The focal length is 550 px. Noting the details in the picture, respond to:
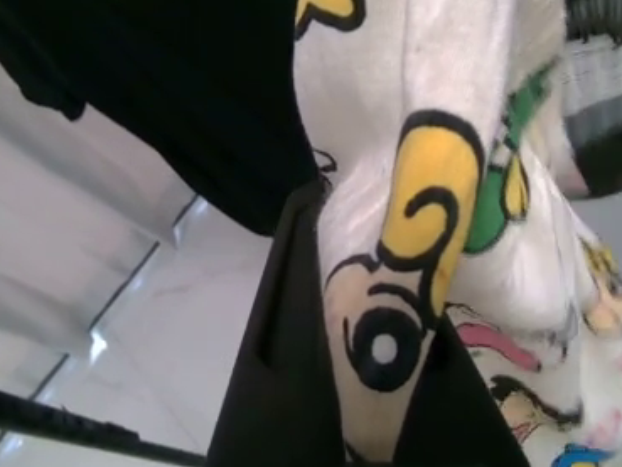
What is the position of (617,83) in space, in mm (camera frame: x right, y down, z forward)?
(469, -230, 846)

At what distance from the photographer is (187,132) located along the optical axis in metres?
0.688

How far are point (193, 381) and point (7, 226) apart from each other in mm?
609

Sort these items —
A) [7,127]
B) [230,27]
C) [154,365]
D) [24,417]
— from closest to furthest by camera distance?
[230,27] → [24,417] → [7,127] → [154,365]

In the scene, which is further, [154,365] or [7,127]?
[154,365]

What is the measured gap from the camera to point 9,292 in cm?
140.7

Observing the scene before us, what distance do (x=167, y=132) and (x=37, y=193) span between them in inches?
32.66

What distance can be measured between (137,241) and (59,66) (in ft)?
3.467

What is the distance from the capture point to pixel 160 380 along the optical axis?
1.450 m

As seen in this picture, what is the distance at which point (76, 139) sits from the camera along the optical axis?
4.453 ft

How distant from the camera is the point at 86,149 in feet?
4.549

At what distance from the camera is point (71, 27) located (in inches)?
22.47

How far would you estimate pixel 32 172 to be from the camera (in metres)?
1.313

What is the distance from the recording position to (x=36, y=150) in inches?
50.83

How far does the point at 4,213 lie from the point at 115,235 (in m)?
0.320

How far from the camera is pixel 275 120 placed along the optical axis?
2.196 feet

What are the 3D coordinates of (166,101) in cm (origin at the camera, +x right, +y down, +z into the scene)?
(-17.2, -15.7, 64.4)

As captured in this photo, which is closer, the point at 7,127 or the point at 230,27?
the point at 230,27

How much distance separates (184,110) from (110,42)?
115 millimetres

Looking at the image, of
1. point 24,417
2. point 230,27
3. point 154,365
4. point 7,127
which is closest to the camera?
point 230,27

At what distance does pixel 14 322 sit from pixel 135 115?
99.7 centimetres

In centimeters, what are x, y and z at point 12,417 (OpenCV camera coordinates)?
(-35.4, 21.9, 64.0)
